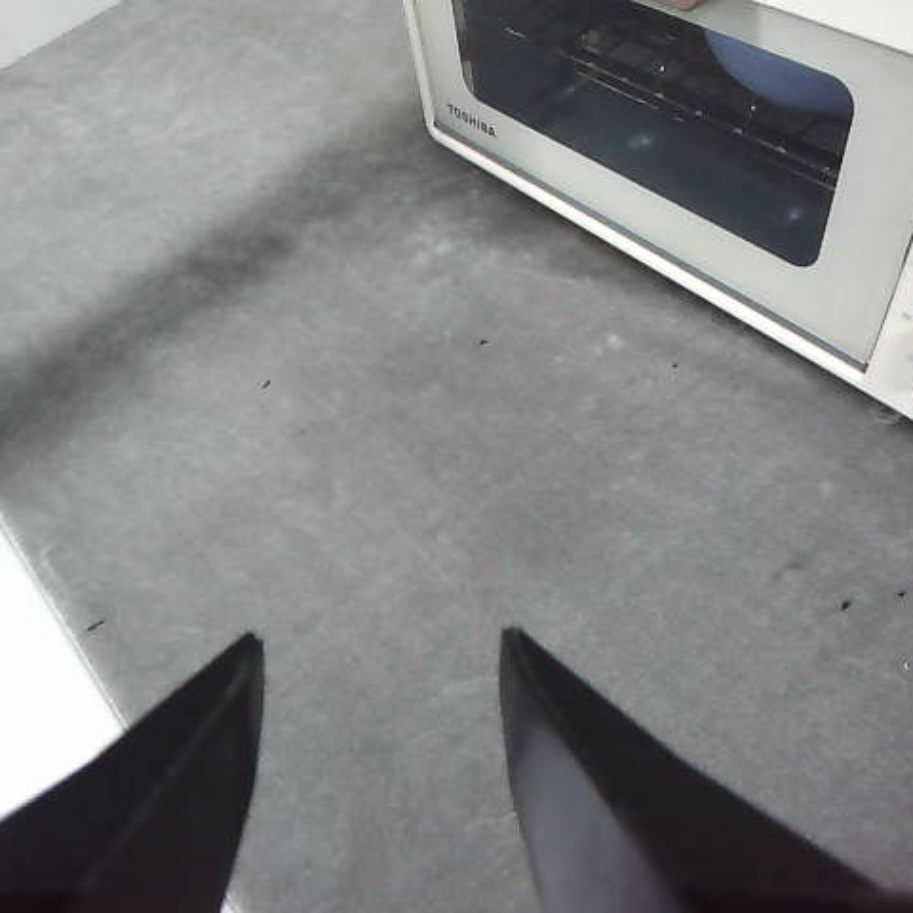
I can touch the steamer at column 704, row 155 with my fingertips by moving 138 millimetres to the right, 58 millimetres up and 279 millimetres forward.
